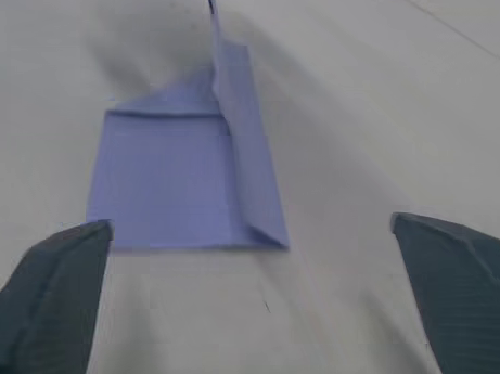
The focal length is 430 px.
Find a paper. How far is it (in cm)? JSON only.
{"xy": [183, 179], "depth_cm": 16.7}
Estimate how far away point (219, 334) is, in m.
0.126
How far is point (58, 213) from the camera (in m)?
0.153
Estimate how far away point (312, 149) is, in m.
0.184
